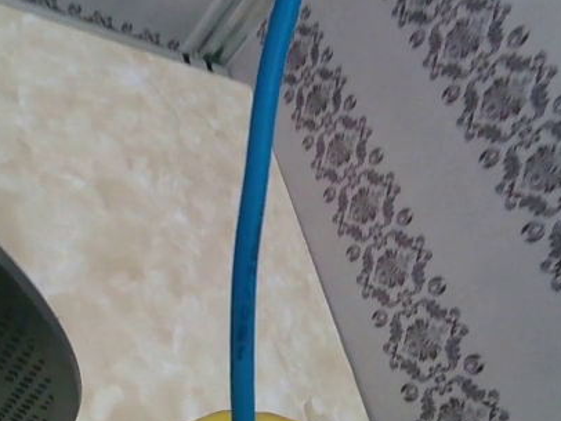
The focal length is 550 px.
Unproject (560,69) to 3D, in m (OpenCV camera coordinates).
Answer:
(0.176, -0.089, 0.362)

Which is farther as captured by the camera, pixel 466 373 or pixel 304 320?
pixel 304 320

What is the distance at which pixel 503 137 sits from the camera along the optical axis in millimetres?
383

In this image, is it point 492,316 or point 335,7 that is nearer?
point 492,316

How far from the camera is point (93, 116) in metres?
0.42

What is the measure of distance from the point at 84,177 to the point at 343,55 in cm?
25.7

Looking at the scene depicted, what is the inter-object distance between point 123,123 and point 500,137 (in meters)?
0.28

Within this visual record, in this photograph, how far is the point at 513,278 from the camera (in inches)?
14.35

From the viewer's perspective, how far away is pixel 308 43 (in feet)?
1.76

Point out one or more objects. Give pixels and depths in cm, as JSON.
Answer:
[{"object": "patterned wall", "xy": [484, 174], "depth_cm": 39.0}]

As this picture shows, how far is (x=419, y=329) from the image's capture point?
0.41 meters

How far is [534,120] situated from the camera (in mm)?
370

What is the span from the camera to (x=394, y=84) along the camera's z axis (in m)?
0.46

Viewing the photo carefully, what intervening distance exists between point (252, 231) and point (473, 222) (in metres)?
0.36

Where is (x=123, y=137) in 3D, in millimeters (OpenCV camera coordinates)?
(-126, -59, 432)

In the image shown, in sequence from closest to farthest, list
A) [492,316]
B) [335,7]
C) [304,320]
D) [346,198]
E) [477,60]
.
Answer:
[492,316] < [477,60] < [304,320] < [346,198] < [335,7]

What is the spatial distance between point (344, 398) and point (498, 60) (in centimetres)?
27.0

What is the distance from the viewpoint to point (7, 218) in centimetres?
32.4
